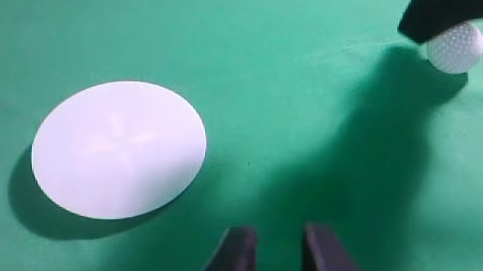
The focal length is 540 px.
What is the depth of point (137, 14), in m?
0.481
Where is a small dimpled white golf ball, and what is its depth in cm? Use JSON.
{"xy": [455, 50], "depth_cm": 38.7}
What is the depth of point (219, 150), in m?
0.384
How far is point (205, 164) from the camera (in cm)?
37.7
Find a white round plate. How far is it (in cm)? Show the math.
Location: (120, 148)
Endpoints: (32, 150), (205, 150)
Apparent size = 205 - 32 = 173 px
Physical size ≈ 11.8 cm
Depth = focal length * physical size / apparent size = 540 * 11.8 / 173 = 36.8 cm
